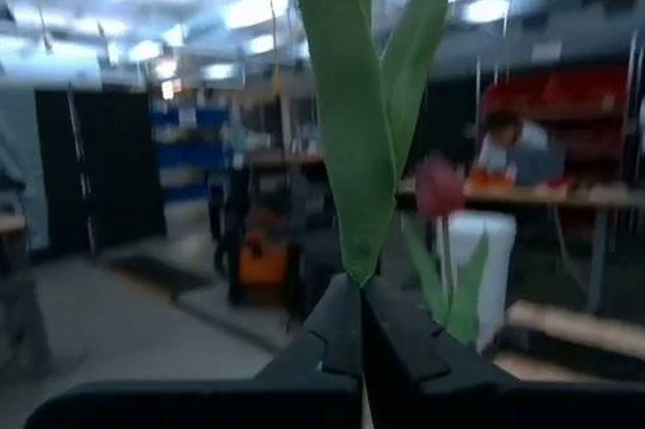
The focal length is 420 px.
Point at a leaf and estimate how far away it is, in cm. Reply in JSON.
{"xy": [332, 47], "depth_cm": 10.1}
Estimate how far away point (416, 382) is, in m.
0.060
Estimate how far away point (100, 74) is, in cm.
458.4
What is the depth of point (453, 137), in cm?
379.7
